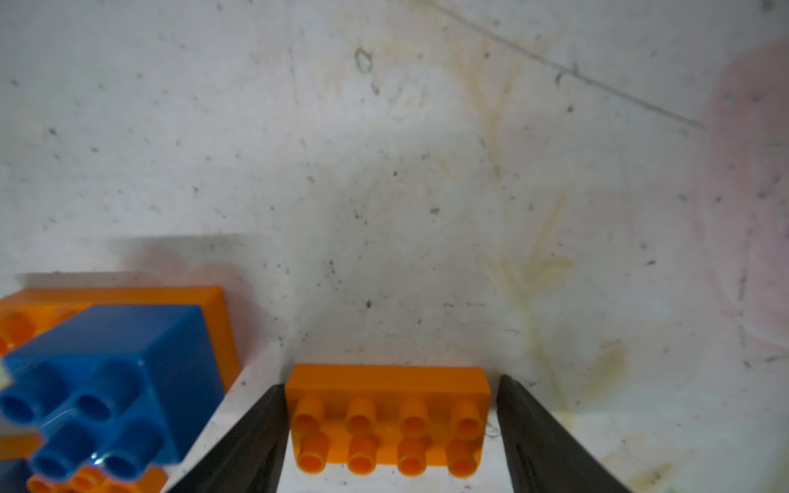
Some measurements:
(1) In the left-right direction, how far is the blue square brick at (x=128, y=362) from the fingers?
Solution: left: 0.06m
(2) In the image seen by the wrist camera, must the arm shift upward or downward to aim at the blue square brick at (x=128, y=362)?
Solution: up
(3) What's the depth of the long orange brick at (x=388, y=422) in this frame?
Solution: 0.09m
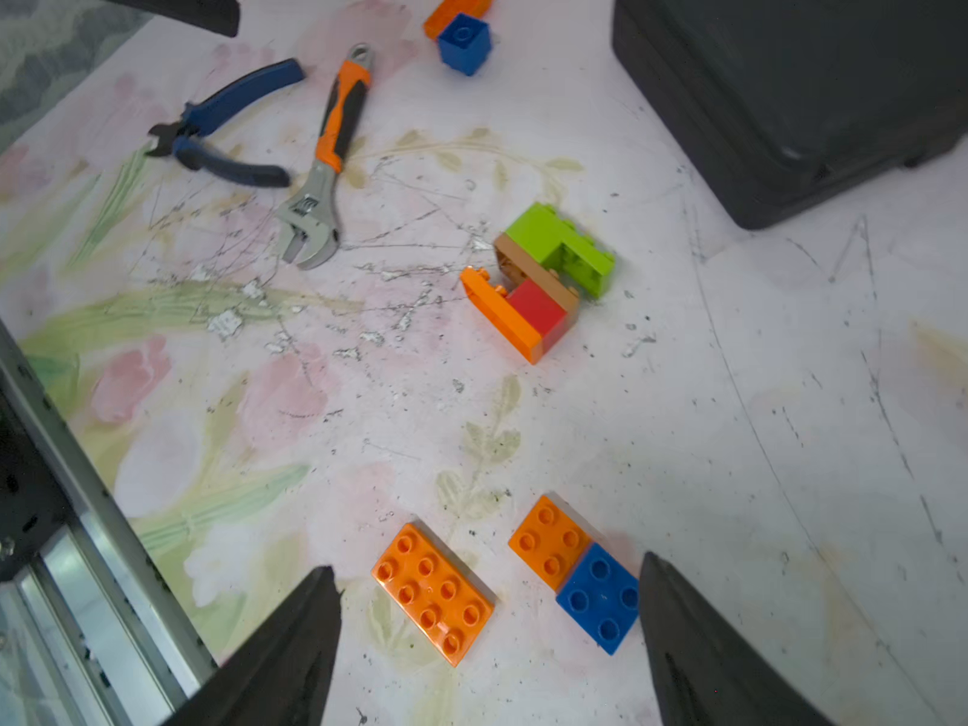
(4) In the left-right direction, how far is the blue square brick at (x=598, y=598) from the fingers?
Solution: right: 0.05m
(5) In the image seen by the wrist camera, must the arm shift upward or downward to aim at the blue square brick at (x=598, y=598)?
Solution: down
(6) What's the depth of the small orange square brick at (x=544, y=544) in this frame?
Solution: 0.21m
